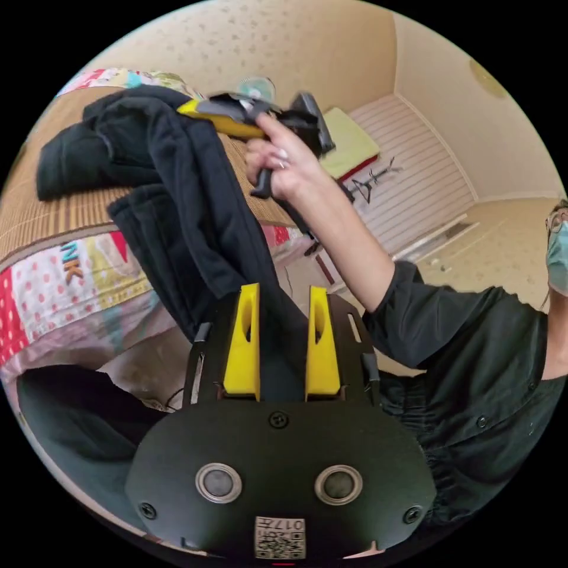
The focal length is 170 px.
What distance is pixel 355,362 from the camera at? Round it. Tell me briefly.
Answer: Pixel 355,362 sits 7 cm from the camera.
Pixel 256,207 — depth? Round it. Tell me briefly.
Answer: Looking through the camera, pixel 256,207 is about 52 cm away.
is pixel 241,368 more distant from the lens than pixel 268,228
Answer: no
